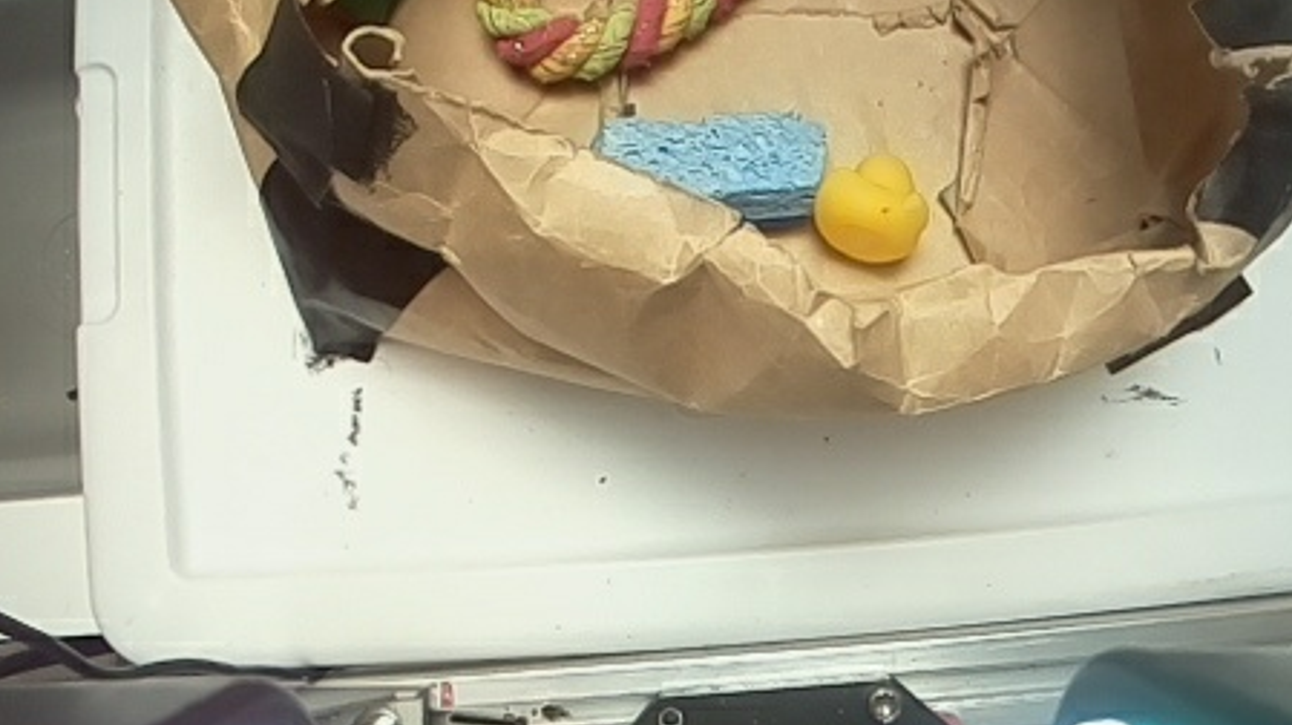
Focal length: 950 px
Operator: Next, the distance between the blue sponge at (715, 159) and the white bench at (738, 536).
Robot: 109 mm
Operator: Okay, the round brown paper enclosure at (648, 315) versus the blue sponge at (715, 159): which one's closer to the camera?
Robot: the round brown paper enclosure
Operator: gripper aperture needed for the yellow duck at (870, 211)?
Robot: 33 mm
